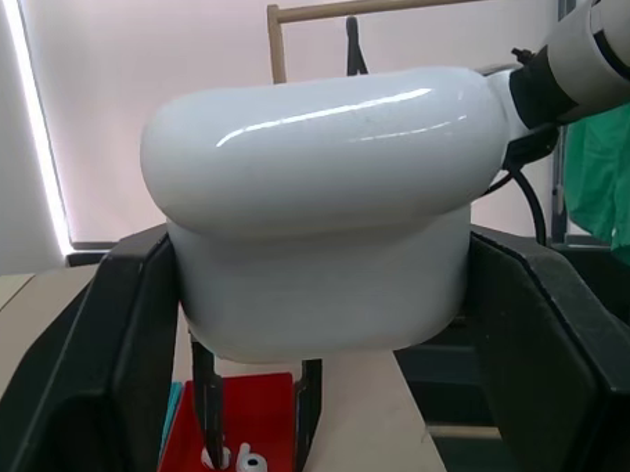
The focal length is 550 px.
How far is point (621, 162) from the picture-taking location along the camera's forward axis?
2.776ft

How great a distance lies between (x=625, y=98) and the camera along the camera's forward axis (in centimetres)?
32.0

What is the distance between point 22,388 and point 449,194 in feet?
0.20

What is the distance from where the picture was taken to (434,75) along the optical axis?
0.08m

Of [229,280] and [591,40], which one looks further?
[591,40]

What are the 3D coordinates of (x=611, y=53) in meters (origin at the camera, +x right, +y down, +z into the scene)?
(0.158, -0.098, 0.299)

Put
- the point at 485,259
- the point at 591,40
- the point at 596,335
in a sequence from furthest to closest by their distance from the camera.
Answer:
1. the point at 591,40
2. the point at 485,259
3. the point at 596,335

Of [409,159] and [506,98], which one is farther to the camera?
[506,98]

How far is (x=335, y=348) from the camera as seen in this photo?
95 millimetres

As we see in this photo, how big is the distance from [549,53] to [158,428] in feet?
1.11

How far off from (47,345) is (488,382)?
65 mm

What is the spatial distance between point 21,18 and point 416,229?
1311 mm

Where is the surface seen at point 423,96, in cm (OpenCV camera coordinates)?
(1.5, -2.0, 7.7)

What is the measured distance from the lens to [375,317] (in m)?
0.09

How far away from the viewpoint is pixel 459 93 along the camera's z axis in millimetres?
77

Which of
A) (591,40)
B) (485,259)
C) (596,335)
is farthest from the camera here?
(591,40)

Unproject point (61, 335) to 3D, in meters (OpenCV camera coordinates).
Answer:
(-0.031, 0.012, 0.065)

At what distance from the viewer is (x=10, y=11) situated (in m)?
1.07

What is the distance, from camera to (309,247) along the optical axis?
8.6 cm

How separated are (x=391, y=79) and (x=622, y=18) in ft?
0.89

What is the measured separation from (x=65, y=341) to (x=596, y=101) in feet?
1.11

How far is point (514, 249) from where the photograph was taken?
0.276 feet

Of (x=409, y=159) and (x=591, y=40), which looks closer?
(x=409, y=159)
